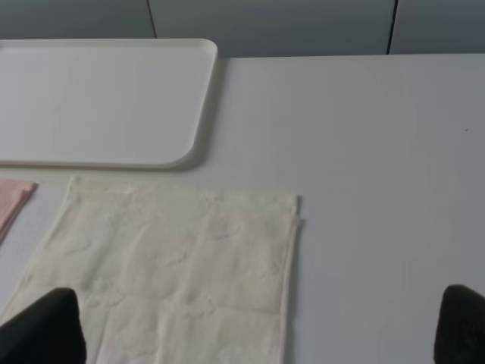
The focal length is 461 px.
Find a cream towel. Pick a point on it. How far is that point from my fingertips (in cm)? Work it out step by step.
Where the fingertips would meet: at (254, 299), depth ≈ 12.0 cm
Cream towel: at (174, 265), depth ≈ 42.2 cm
Ahead = object depth - fingertip depth = 42.2 - 12.0 = 30.2 cm
Right of the fingertips ≈ -6.6 cm
Down from the fingertips ≈ 4.5 cm
Distance = sqrt(ahead^2 + right^2 + down^2) = sqrt(30.2^2 + (-6.6)^2 + 4.5^2) = 31.2 cm
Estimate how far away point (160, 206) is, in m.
0.468
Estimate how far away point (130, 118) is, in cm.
55.2
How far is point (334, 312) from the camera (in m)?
0.389
